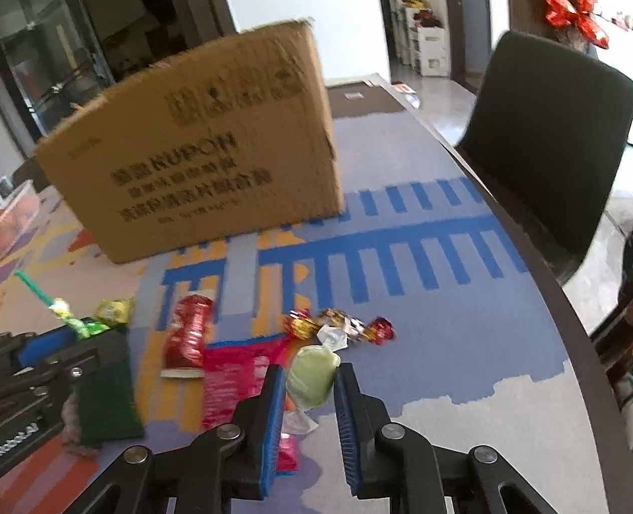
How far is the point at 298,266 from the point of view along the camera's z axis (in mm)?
222

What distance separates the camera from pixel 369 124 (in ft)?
1.217

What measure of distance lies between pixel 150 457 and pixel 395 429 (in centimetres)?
6.4

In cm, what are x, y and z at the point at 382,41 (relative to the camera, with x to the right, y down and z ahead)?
(28.9, -94.7, 109.0)

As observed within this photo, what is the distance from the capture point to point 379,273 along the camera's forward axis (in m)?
0.204

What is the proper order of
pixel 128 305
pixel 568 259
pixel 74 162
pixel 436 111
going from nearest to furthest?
pixel 74 162 → pixel 128 305 → pixel 568 259 → pixel 436 111

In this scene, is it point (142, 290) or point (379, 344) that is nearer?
point (379, 344)

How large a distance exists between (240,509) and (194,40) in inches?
69.67

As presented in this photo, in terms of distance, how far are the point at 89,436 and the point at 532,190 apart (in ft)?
2.446

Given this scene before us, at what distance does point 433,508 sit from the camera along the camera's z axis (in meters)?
0.042

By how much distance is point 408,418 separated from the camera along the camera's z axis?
5.37 inches

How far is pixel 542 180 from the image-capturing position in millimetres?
477

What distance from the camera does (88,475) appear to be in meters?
0.127

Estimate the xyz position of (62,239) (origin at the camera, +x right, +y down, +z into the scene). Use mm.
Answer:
(-385, -38, 356)

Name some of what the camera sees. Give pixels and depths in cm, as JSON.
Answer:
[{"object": "pale green wrapped candy", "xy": [311, 381], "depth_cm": 11.1}, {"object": "dark chair", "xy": [551, 134], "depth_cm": 42.4}]

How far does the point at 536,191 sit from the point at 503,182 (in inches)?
4.11

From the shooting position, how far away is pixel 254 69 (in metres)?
0.155

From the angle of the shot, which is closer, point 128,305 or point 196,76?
point 196,76
